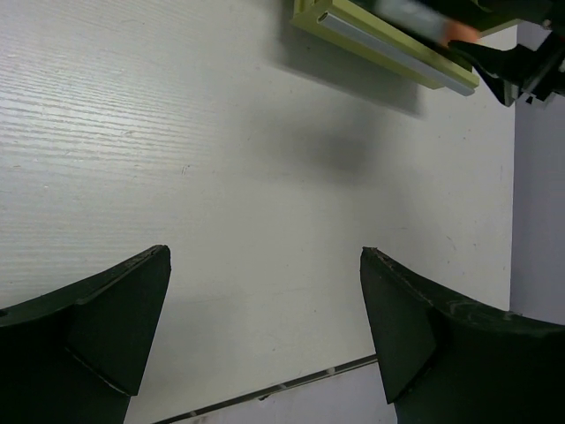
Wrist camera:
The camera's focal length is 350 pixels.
Of the surface at 252,238 and the surface at 322,240, the one with the larger depth is the surface at 322,240.
The camera is separated from the surface at 491,279 by 60.9 cm.
Along the camera's viewing axis, the surface at 146,35 is 26.2 cm out.
In this photo, of the surface at 88,172 and the surface at 180,261, the more distant one is the surface at 180,261.
The camera depth at the surface at 25,359 is 6.6 cm.
